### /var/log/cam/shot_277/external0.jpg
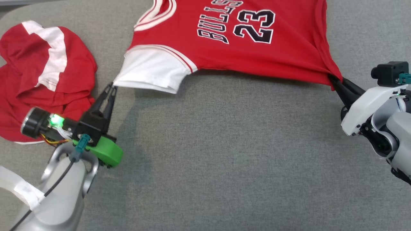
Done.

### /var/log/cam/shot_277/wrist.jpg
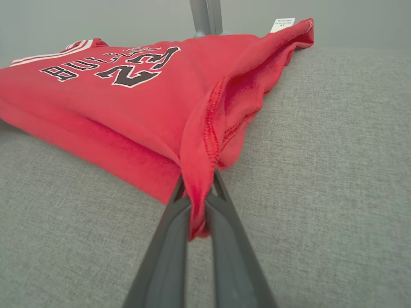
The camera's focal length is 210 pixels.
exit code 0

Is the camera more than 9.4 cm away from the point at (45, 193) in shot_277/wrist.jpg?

Yes.

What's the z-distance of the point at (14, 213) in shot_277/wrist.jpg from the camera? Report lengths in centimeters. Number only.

16.9

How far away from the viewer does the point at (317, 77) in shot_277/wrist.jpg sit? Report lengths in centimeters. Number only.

22.6

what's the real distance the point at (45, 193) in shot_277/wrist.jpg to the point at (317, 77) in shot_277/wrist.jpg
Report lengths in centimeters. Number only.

28.7

